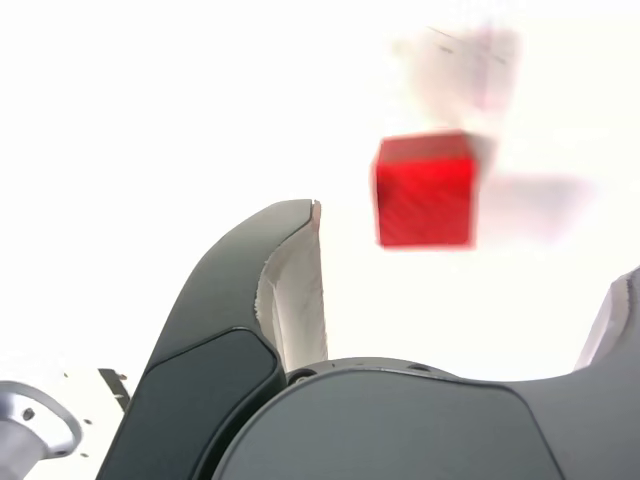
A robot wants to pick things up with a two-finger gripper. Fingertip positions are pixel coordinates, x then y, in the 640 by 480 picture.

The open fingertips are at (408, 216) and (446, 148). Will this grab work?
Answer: No

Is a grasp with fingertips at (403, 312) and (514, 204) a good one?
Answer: No

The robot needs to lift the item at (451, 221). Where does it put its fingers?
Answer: [[355, 183], [492, 179]]

